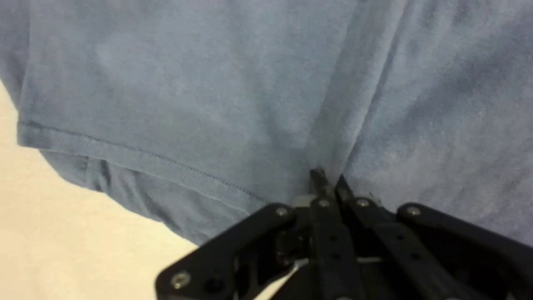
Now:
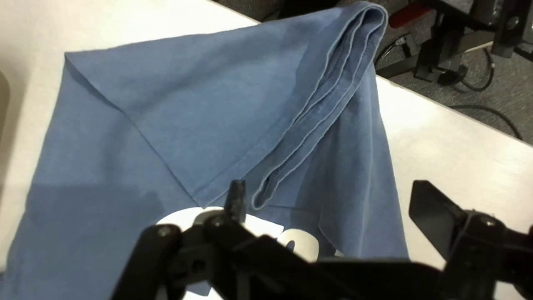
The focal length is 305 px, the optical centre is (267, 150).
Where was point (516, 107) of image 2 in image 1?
out of view
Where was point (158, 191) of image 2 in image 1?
out of view
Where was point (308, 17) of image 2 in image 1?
out of view
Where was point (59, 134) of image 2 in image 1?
out of view
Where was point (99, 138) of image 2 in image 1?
out of view
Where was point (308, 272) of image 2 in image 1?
on the gripper
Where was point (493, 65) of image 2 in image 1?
out of view
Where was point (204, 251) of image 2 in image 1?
on the gripper
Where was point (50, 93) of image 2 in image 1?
out of view
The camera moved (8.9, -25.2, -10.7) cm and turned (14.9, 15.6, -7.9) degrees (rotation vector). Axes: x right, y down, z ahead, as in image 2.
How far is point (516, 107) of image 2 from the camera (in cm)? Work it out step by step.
Match in image 1: out of view, so can't triangulate
Estimated depth ≈ 118.3 cm
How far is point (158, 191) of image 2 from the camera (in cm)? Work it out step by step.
Match in image 1: out of view, so can't triangulate
Estimated depth ≈ 29.9 cm
